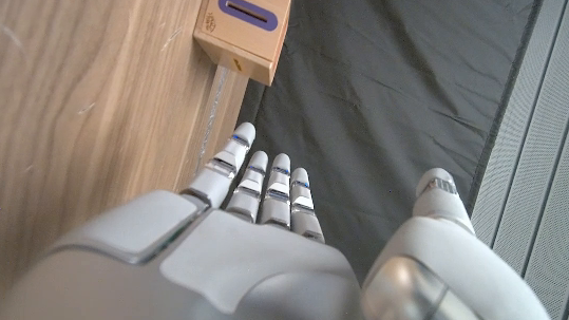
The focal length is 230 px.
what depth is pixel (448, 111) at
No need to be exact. ~73 centimetres
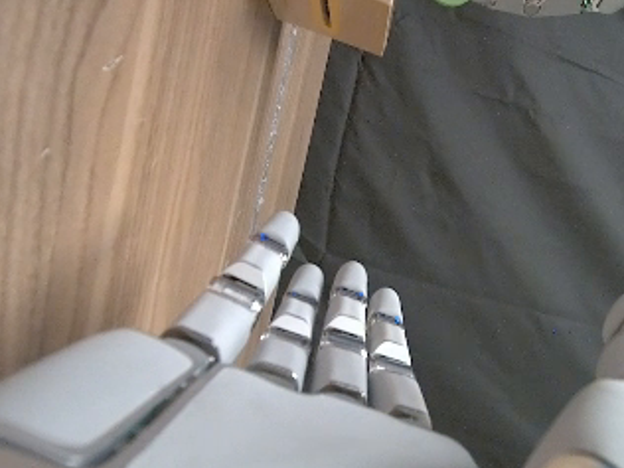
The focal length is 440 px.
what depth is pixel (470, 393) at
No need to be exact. ~69 centimetres
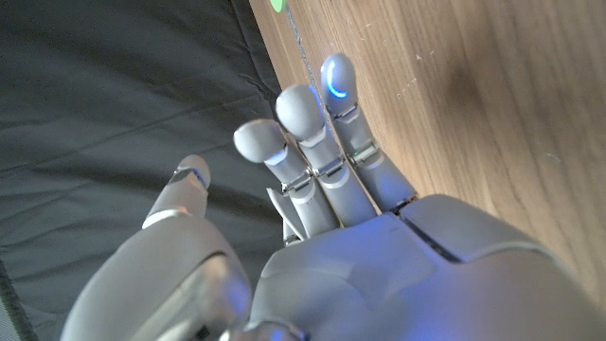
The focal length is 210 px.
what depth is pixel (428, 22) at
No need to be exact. ~15 centimetres
